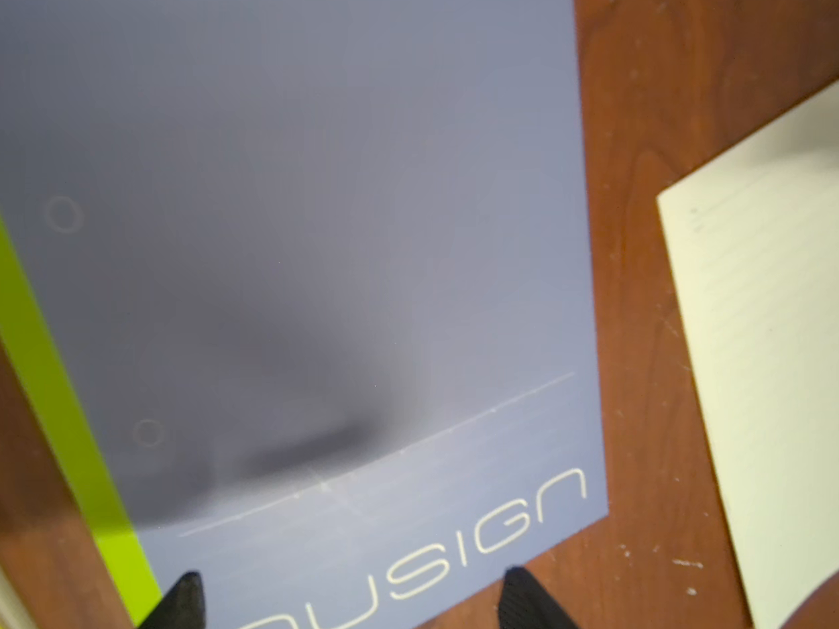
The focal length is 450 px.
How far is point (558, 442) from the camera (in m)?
0.151
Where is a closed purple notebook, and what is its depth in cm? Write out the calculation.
Location: (283, 230)
Edge pixels: (43, 318), (578, 87)
Apparent size = √((578 - 43)² + (318 - 87)²) = 583 px
Real size ≈ 14.5 cm
Distance from the camera = focal length · real size / apparent size = 450 · 14.5 / 583 = 11.2 cm
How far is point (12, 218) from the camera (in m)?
0.092
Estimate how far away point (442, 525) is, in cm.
14.4
